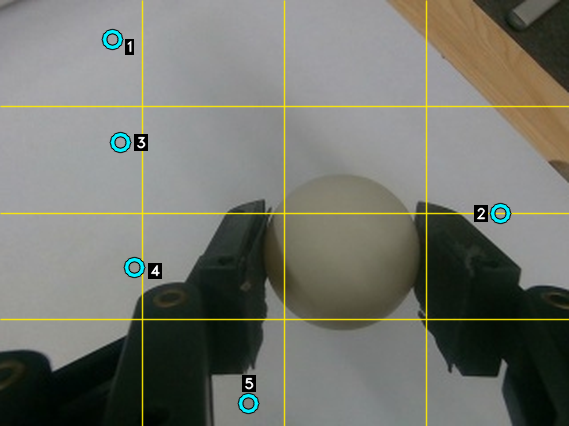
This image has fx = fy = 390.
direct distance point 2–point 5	22.7cm
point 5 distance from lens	23.3cm
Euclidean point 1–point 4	16.4cm
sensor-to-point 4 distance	24.4cm
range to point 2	28.9cm
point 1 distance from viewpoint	28.0cm
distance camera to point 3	26.2cm
